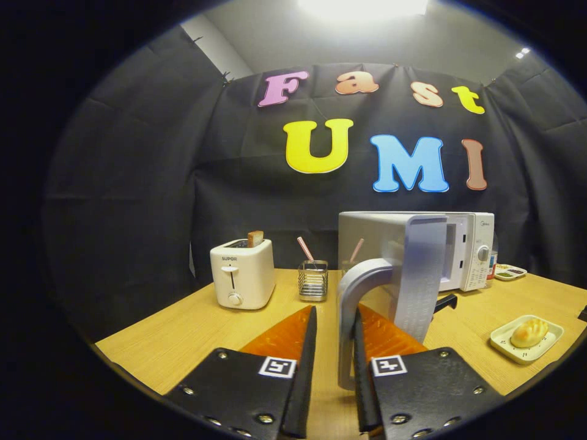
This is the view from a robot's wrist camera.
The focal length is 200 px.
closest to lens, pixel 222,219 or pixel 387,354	pixel 387,354
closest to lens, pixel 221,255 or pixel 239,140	pixel 221,255
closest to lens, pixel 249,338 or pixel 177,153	pixel 249,338
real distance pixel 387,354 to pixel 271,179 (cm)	84.4
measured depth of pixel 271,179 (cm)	85.2
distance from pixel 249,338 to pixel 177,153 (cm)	87.8
